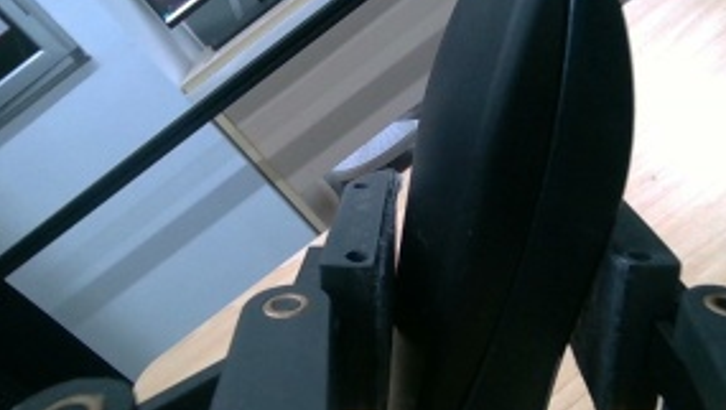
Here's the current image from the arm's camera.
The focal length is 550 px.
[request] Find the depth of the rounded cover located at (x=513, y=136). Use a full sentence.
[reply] In this image, the depth of the rounded cover located at (x=513, y=136) is roughly 0.068 m.
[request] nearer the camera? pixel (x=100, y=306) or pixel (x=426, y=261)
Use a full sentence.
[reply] Between pixel (x=100, y=306) and pixel (x=426, y=261), the one that comes first in depth is pixel (x=426, y=261).
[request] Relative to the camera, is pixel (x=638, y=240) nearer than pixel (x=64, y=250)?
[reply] Yes.
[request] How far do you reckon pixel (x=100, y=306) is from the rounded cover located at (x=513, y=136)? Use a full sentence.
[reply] The Euclidean distance from pixel (x=100, y=306) to the rounded cover located at (x=513, y=136) measures 1.675 m.
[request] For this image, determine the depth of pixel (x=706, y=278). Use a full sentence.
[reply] The depth of pixel (x=706, y=278) is 0.265 m.
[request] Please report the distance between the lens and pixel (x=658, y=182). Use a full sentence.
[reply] From the viewpoint of this photo, pixel (x=658, y=182) is 0.335 m away.
